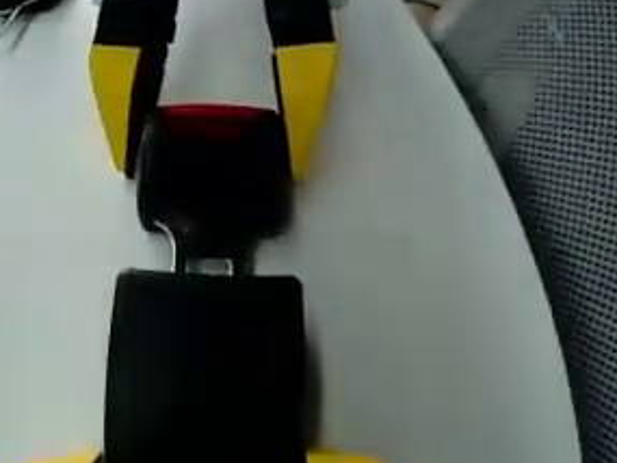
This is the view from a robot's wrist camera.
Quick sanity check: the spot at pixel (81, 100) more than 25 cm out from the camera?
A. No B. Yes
A.
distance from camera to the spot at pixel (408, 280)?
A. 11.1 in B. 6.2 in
B.
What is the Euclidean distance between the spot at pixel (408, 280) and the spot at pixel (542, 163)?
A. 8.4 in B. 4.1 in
B.
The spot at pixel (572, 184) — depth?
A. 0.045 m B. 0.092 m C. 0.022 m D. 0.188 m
D.
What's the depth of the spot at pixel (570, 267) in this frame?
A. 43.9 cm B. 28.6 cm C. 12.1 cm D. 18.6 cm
D.
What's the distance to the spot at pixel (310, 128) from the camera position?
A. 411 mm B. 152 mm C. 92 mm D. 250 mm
B.
